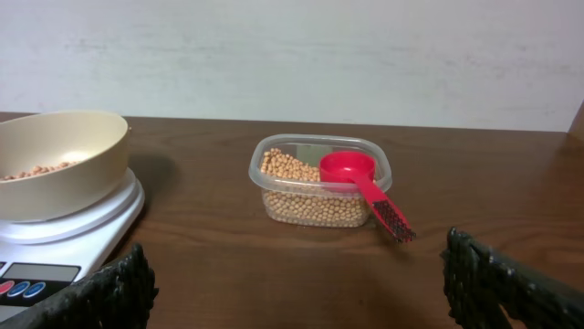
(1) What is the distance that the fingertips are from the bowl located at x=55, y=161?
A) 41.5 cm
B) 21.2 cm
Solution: A
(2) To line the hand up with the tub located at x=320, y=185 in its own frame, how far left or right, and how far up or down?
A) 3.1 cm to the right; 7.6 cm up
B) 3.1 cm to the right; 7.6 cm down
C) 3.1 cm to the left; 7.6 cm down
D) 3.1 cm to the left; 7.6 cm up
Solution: B
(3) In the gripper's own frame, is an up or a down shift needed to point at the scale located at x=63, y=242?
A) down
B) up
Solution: A
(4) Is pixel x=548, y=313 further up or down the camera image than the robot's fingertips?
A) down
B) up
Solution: A
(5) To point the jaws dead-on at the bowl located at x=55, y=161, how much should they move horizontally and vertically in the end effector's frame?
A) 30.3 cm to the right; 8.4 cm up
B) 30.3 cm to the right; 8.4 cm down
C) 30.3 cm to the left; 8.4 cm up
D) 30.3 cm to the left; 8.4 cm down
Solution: D
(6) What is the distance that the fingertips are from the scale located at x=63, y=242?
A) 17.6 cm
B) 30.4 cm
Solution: B
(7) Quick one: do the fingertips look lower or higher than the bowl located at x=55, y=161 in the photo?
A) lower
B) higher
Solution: A
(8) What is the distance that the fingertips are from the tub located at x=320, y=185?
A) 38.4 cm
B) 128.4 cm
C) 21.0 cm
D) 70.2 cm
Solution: C
